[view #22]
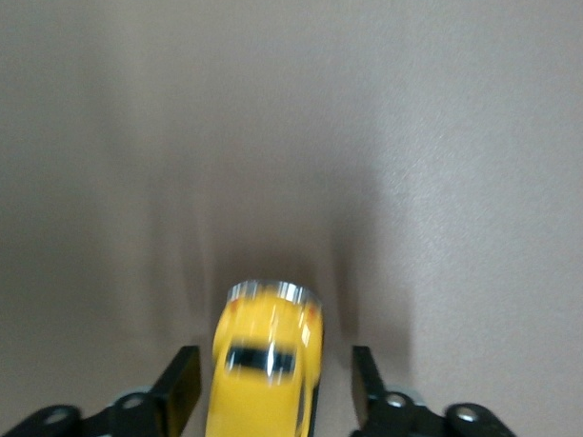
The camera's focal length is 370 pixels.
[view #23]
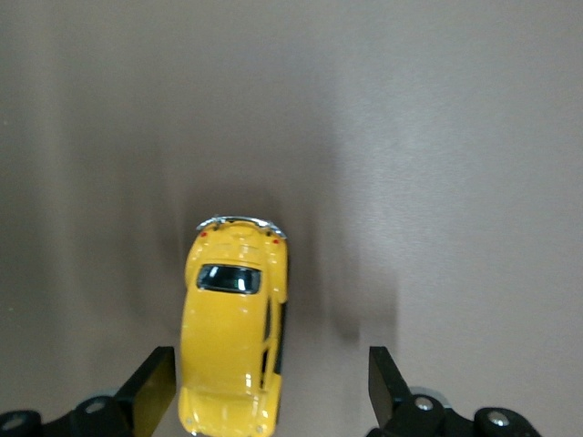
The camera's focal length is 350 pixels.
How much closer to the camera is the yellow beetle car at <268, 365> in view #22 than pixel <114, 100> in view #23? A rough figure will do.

4 centimeters

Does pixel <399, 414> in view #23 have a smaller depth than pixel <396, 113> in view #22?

Yes

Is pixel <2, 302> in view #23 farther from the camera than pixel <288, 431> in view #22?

Yes

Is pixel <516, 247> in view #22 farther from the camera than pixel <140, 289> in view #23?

No

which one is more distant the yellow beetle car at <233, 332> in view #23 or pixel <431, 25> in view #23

Pixel <431, 25> in view #23

